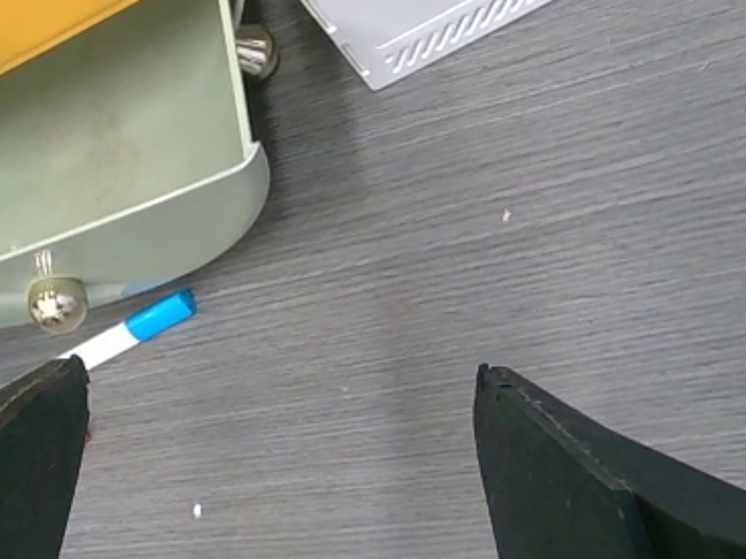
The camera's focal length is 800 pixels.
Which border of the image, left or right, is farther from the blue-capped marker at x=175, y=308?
right

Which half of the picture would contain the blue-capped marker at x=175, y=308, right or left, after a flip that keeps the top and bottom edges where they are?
right

